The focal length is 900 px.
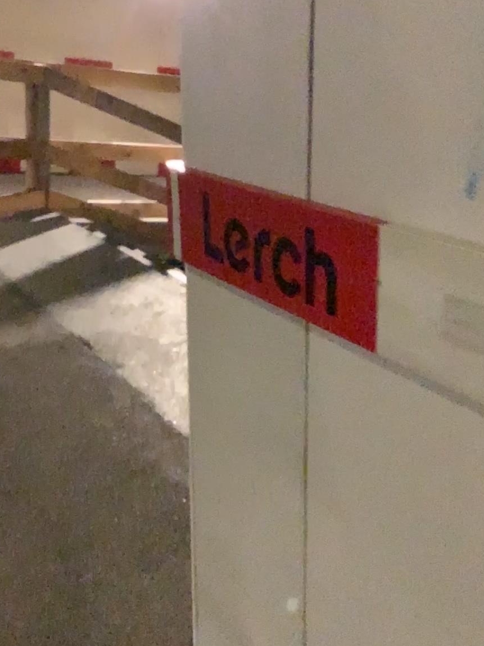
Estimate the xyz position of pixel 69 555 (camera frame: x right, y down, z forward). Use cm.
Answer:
(-45, 60, 236)

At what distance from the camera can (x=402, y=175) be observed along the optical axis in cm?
92

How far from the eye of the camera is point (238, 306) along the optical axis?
1298mm

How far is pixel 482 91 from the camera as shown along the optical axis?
2.73 feet

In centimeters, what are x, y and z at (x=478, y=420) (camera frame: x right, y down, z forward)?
(22, 9, 84)

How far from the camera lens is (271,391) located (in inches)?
49.9

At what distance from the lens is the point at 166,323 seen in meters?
4.01

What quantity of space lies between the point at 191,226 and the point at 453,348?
0.69m

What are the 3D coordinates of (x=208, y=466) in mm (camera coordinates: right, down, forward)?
(-55, 235, 1491)

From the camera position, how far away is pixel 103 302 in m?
4.29

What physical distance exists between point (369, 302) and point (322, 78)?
0.26 meters

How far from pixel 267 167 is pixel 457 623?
589mm

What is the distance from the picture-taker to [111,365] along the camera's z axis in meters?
3.56

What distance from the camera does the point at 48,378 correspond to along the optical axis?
345 centimetres

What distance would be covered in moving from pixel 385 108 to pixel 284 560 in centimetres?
68

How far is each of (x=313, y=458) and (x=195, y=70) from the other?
1.89 ft

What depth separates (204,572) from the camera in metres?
1.62
